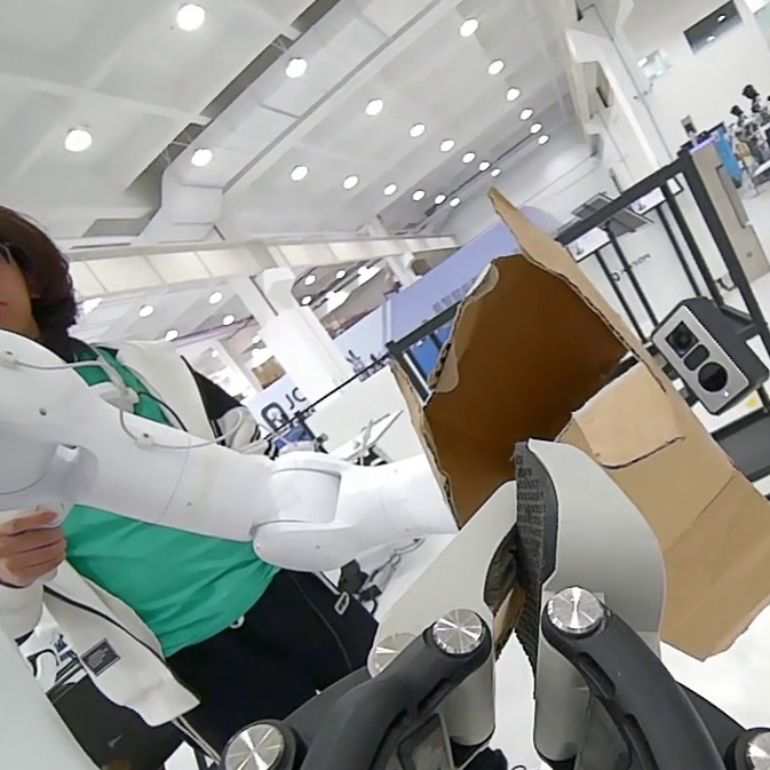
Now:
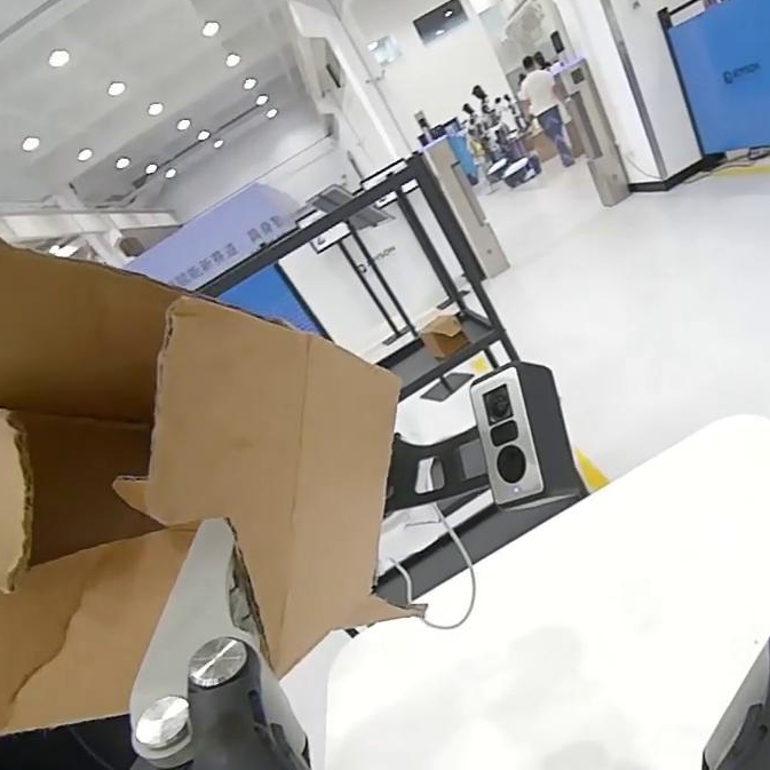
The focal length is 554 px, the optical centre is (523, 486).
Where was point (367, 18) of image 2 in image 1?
[639, 36]
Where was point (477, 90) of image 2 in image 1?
[748, 90]
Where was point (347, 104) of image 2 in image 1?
[613, 123]
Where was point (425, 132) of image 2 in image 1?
[690, 138]
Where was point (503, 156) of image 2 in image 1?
out of view
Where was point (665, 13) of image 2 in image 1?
out of view
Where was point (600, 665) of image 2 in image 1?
out of view
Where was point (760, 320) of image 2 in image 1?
out of view
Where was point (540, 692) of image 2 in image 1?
out of view
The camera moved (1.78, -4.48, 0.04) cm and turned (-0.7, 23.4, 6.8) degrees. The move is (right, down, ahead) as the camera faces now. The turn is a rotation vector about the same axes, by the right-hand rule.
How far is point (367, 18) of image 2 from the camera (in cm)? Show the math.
Same point in image 1: (639, 36)
Lens distortion: too large to triangulate
Depth by eye ≈ 489.7 cm
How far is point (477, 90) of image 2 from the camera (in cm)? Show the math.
Same point in image 1: (748, 90)
Lens distortion: too large to triangulate
Depth by eye ≈ 506.2 cm
